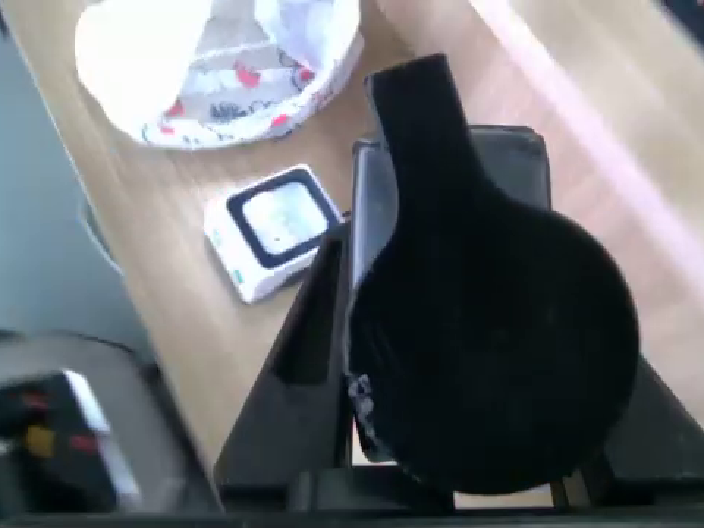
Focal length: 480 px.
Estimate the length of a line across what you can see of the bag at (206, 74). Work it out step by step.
Actual size ≈ 29.1 cm
Opposite edges: (78, 74), (349, 74)
Size in the image = 349 - 78 = 271 px
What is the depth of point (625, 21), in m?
0.445
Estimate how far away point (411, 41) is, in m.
0.703
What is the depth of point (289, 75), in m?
0.618
